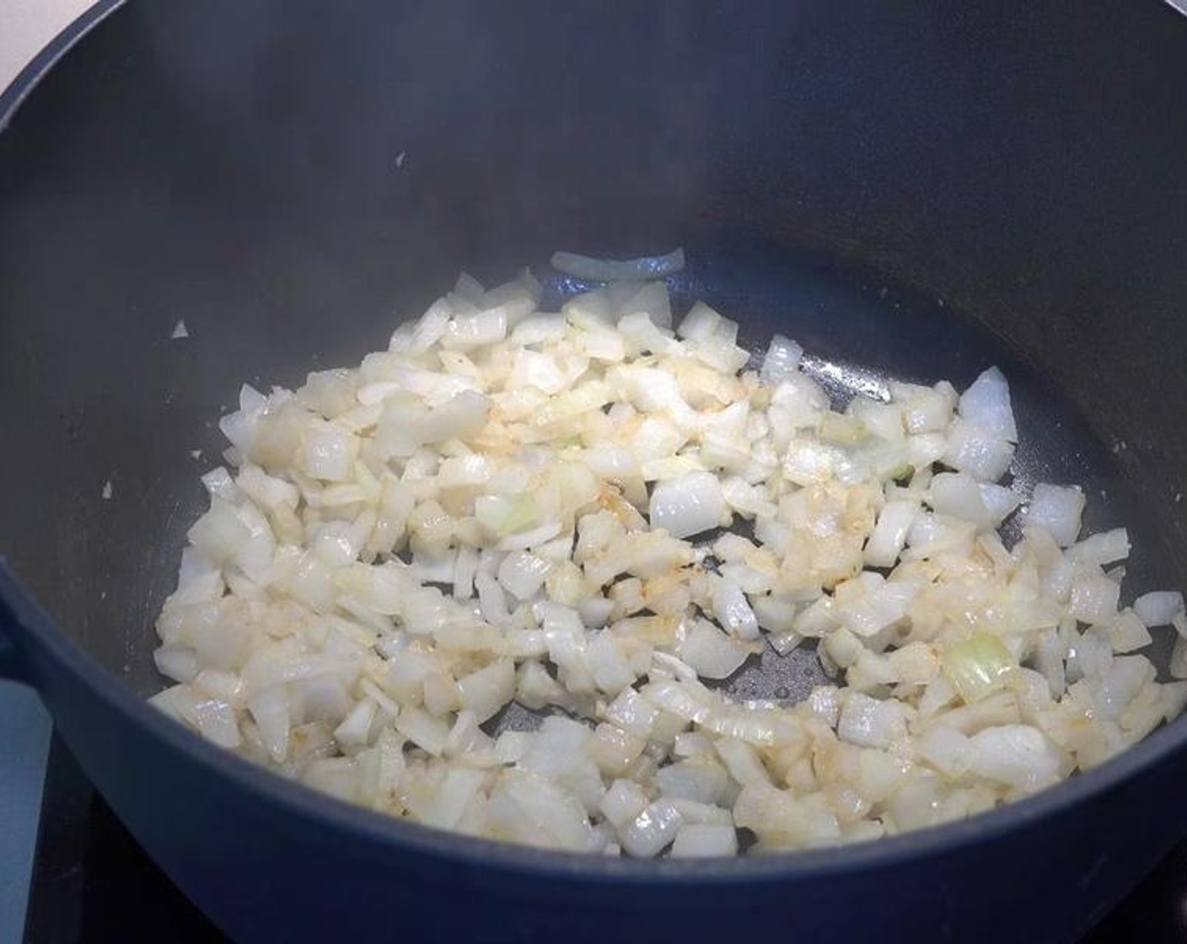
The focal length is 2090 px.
* **nearer item, the diced onion piece @ <977, 665> vs the chopped onion @ <619, 267>:** the diced onion piece
* **the diced onion piece @ <977, 665> width across:** 0.4 inches
* **the chopped onion @ <619, 267> len:** 1.2 inches
